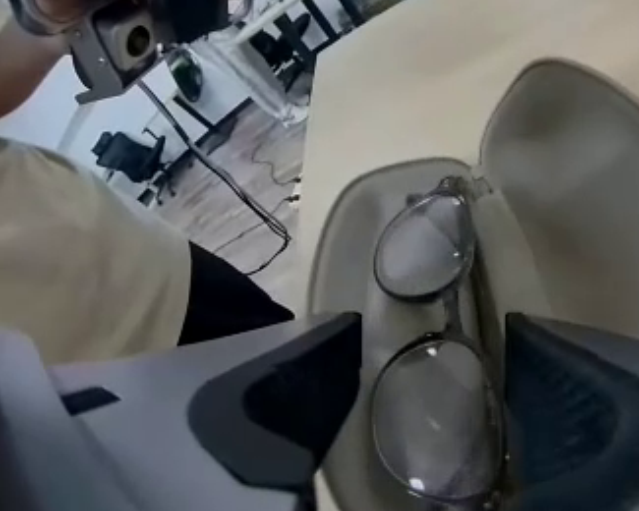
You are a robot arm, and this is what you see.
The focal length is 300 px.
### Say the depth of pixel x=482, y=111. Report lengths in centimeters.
17.5 centimeters.

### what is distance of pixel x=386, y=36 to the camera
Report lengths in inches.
12.8 inches.

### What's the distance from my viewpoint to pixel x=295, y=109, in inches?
86.6 inches.

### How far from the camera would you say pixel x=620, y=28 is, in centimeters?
10.2 centimeters.

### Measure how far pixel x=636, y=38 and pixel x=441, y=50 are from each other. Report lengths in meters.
0.188 meters.

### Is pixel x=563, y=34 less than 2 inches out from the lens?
No.

